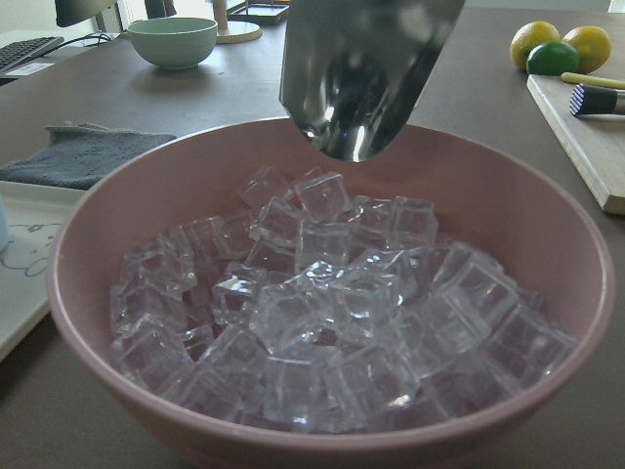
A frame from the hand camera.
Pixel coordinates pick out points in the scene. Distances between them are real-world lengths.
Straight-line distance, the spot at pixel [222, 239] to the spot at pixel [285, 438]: 151 millimetres.
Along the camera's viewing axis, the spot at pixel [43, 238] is 330 millimetres out.
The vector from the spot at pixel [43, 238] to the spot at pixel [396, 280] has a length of 273 millimetres.
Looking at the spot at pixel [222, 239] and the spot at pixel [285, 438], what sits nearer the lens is the spot at pixel [285, 438].
